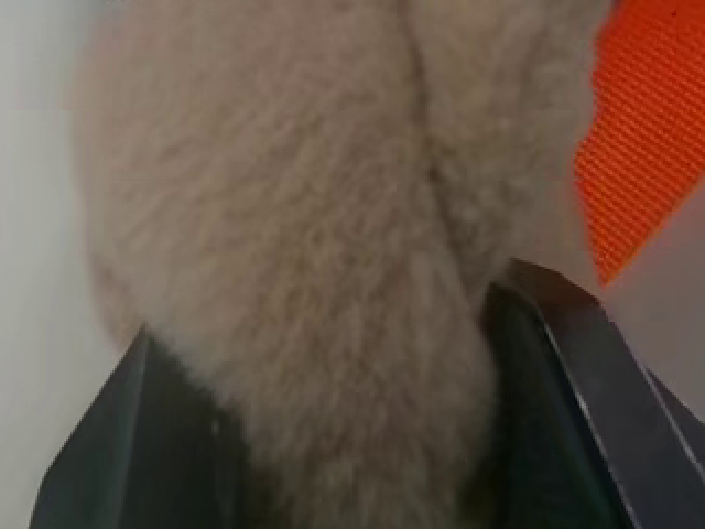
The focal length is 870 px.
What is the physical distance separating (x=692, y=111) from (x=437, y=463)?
3.13 inches

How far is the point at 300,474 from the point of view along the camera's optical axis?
0.07 metres

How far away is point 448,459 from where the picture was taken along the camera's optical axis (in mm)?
72

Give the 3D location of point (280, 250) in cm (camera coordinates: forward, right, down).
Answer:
(6.7, -0.6, -0.1)

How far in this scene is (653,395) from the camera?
6.9 centimetres

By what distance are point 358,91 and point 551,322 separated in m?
0.02

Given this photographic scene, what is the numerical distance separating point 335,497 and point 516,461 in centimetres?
1.5

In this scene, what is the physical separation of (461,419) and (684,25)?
0.08 meters

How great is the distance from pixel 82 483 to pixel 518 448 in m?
0.03

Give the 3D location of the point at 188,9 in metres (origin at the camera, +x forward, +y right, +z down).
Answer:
(0.076, -0.015, -0.023)

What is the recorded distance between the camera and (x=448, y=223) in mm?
72

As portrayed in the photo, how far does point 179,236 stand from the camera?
0.220ft

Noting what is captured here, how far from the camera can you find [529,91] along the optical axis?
0.07 metres

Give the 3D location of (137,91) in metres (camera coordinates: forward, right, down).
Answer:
(0.073, -0.019, -0.015)

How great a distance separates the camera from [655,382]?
69 millimetres

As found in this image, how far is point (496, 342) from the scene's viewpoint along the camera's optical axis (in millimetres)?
75

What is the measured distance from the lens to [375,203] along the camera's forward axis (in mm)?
69

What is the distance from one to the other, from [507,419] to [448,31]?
0.105 ft
